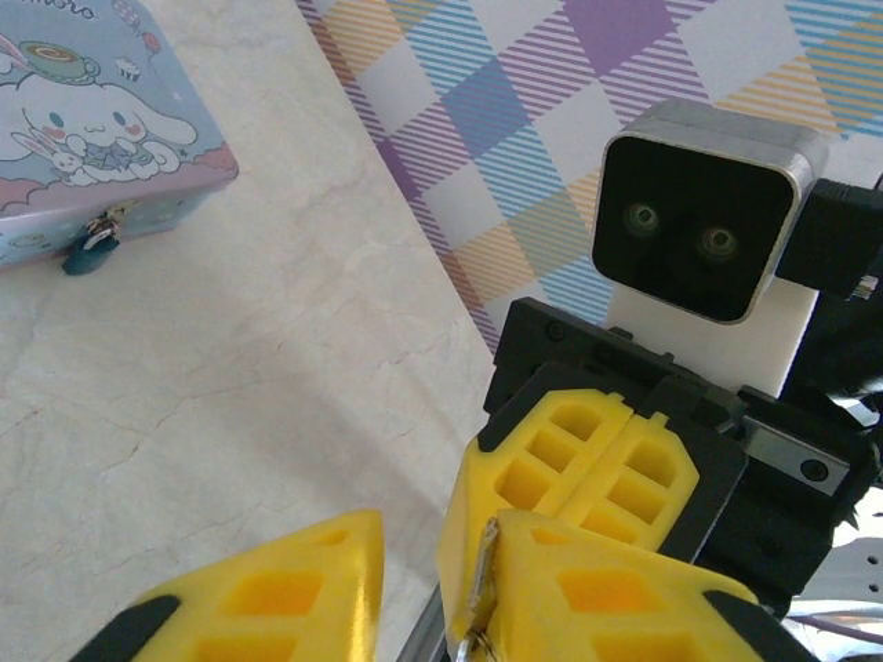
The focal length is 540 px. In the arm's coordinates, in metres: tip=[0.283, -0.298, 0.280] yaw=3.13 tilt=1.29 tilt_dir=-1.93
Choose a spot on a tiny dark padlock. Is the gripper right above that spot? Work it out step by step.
Tiny dark padlock: at (94, 251)
Spot straight below the gripper: left of the image
Error right in the image ≈ -0.034 m (measured parallel to the ground, though from here the point appears right of the landing spot)
Error up in the image ≈ 0.201 m
Image right, in the arm's axes = (cos(yaw), sin(yaw)) = (cos(3.13), sin(3.13)) = (-1.000, 0.012)
Image up, in the arm's axes = (-sin(yaw), cos(yaw)) = (-0.012, -1.000)
Move = error right * image right + error up * image up = -0.034 * (-1.000, 0.012) + 0.201 * (-0.012, -1.000) = (0.032, -0.201) m
New position = tip + move = (0.283, -0.298) + (0.032, -0.201) = (0.315, -0.499) m
Distance to move = sqrt(0.032^2 + (-0.201)^2) = 0.204 m
Lined up (within 0.02 m)? 0.204 >= 0.02, so no
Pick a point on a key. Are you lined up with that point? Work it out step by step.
Key: at (482, 579)
Spot straight below the gripper: left of the image
Error right in the image ≈ 0.007 m
Error up in the image ≈ -0.006 m
Image right, in the arm's axes = (cos(yaw), sin(yaw)) = (cos(3.13), sin(3.13)) = (-1.000, 0.012)
Image up, in the arm's axes = (-sin(yaw), cos(yaw)) = (-0.012, -1.000)
Move = error right * image right + error up * image up = 0.007 * (-1.000, 0.012) + (-0.006) * (-0.012, -1.000) = (-0.007, 0.006) m
New position = tip + move = (0.283, -0.298) + (-0.007, 0.006) = (0.276, -0.292) m
Distance to move = sqrt((-0.007)^2 + 0.006^2) = 0.009 m
Lined up (within 0.02 m)? 0.009 < 0.02, so yes
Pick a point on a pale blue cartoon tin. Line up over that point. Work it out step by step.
Pale blue cartoon tin: at (97, 124)
Spot straight below the gripper: left of the image
Error right in the image ≈ -0.069 m (measured parallel to the ground, though from here the point appears right of the landing spot)
Error up in the image ≈ 0.235 m
Image right, in the arm's axes = (cos(yaw), sin(yaw)) = (cos(3.13), sin(3.13)) = (-1.000, 0.012)
Image up, in the arm's axes = (-sin(yaw), cos(yaw)) = (-0.012, -1.000)
Move = error right * image right + error up * image up = -0.069 * (-1.000, 0.012) + 0.235 * (-0.012, -1.000) = (0.066, -0.236) m
New position = tip + move = (0.283, -0.298) + (0.066, -0.236) = (0.349, -0.534) m
Distance to move = sqrt(0.066^2 + (-0.236)^2) = 0.245 m
Already lined up (within 0.02 m)? 0.245 >= 0.02, so no
